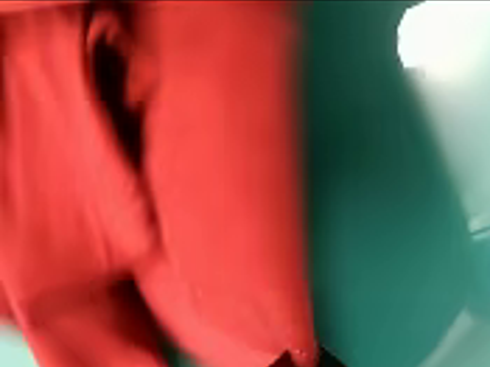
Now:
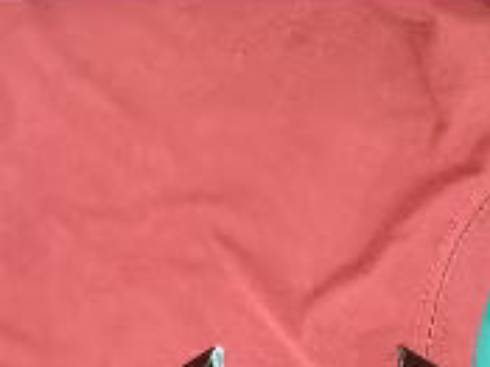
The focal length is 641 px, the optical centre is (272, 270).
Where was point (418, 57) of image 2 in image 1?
out of view
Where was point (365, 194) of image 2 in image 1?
out of view
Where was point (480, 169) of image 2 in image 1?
out of view
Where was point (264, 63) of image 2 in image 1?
out of view
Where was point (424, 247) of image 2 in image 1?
out of view
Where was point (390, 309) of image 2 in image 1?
out of view
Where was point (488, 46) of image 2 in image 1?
out of view
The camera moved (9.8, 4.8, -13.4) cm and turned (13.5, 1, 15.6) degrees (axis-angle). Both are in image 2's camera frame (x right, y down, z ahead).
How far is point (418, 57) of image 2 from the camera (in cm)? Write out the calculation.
In image 1: out of view, so can't triangulate
Depth ≈ 33.9 cm
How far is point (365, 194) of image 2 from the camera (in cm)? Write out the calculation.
In image 1: out of view, so can't triangulate
Depth ≈ 35.9 cm
